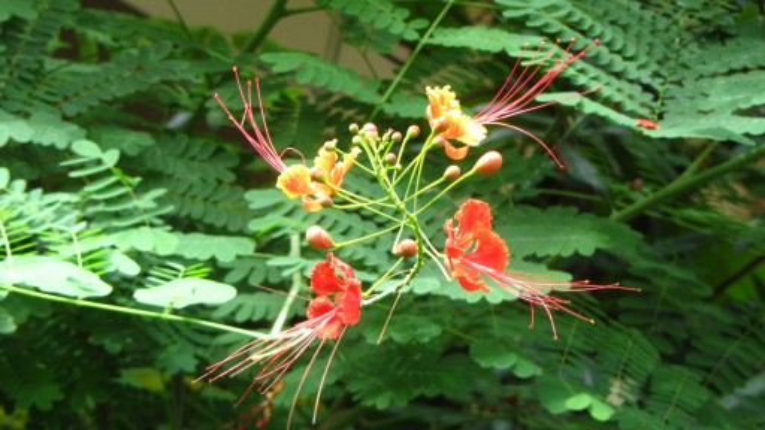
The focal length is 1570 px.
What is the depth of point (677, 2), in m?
0.676
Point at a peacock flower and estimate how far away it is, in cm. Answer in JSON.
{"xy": [493, 262], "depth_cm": 48.7}
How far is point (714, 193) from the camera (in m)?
0.808
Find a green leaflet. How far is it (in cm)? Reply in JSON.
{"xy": [186, 293], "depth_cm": 55.3}
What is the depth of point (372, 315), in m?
0.637
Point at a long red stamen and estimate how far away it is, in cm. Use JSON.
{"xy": [538, 285], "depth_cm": 56.9}
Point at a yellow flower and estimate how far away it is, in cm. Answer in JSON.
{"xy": [317, 178], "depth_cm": 48.6}
